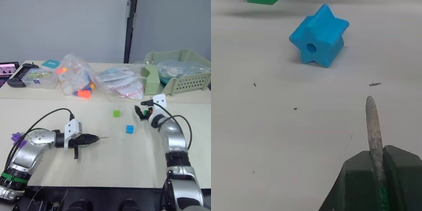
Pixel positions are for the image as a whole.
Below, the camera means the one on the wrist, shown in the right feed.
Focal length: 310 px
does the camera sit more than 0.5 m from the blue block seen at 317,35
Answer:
no
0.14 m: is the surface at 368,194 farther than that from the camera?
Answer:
no
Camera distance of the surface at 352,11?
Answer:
0.263 m
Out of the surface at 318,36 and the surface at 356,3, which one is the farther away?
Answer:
the surface at 356,3
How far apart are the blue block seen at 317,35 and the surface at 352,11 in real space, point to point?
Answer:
0.078 m
